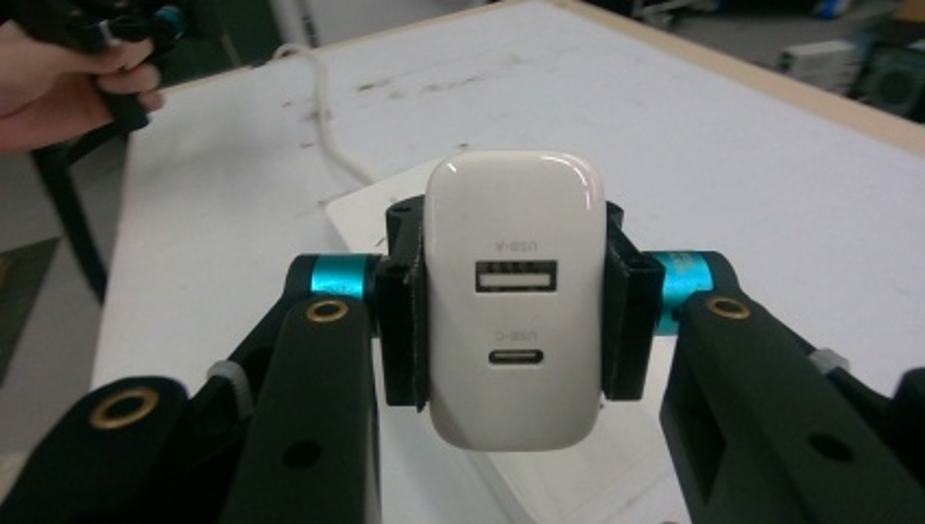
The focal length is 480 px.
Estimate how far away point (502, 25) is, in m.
0.577
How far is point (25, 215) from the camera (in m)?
1.633
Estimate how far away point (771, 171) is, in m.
0.312
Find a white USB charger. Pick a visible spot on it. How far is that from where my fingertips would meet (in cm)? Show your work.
Where the fingertips would meet: at (499, 288), depth ≈ 11.2 cm
White USB charger: at (511, 295), depth ≈ 9.4 cm
Ahead = object depth - fingertip depth = 9.4 - 11.2 = -1.8 cm
Right of the fingertips ≈ 0.1 cm
Down from the fingertips ≈ 0.0 cm
Total distance = √(ahead² + right² + down²) = √((-1.8)² + 0.1² + 0.0²) = 1.8 cm
